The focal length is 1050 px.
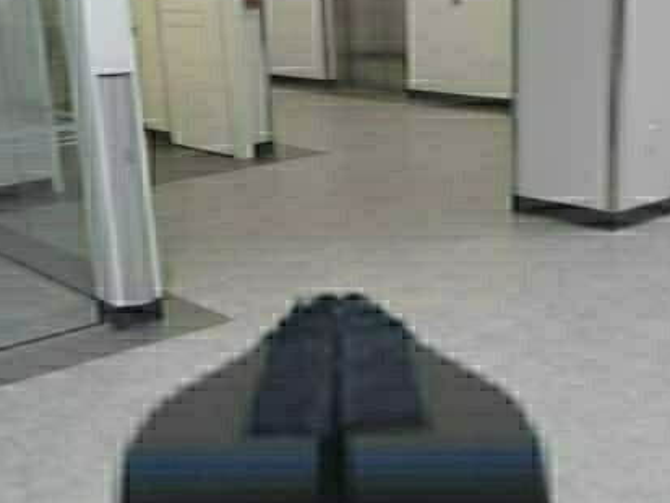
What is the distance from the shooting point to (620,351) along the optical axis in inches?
133.41

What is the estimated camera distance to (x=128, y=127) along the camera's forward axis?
11.776 ft

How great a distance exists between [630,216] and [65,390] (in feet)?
9.468

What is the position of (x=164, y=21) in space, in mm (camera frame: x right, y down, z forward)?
(-1157, -1566, 7169)

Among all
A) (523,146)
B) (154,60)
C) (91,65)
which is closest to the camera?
(91,65)

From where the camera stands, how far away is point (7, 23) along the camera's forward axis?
3.354 m

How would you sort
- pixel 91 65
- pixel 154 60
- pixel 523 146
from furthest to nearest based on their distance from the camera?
pixel 154 60
pixel 523 146
pixel 91 65

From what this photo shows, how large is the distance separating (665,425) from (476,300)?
1.188 metres

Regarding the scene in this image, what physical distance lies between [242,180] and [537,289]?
260.4cm

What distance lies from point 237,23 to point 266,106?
1.935ft

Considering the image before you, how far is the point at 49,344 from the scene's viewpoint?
362.3 cm

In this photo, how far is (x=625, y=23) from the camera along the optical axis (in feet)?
15.399

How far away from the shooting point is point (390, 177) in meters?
6.161

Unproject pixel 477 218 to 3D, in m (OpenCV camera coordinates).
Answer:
(0.707, -0.165, 5.160)

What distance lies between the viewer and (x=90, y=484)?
264.3 cm

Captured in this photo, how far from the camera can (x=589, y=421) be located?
289.7 cm

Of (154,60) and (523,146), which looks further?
(154,60)

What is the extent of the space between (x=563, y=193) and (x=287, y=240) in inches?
53.79

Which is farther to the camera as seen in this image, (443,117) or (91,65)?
(443,117)

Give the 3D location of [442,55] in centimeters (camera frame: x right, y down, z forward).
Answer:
(93.2, -170.8, 908.3)

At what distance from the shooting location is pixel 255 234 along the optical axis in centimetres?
498.5

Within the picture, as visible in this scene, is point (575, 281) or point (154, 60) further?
point (154, 60)

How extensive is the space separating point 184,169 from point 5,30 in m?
3.200
